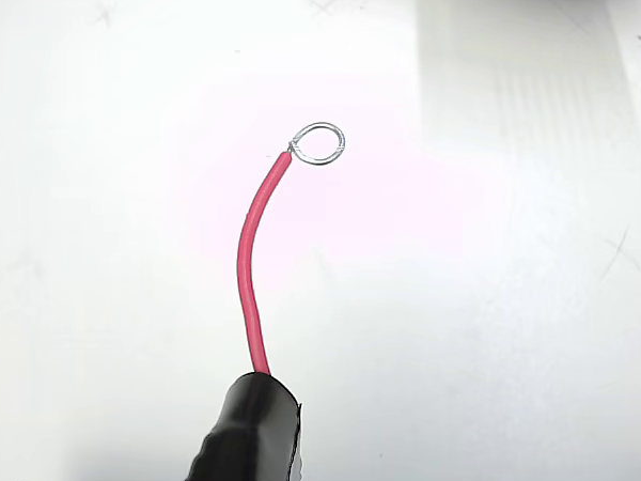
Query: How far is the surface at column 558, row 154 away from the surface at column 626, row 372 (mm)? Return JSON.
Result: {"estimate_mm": 89}
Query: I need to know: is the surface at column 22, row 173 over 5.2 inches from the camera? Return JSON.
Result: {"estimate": true}
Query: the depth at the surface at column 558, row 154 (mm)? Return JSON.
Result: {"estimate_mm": 266}
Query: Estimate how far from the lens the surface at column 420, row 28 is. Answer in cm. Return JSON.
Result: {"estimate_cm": 30.1}
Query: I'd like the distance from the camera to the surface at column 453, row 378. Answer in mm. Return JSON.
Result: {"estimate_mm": 232}
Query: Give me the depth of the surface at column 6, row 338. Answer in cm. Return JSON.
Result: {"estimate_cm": 25.4}
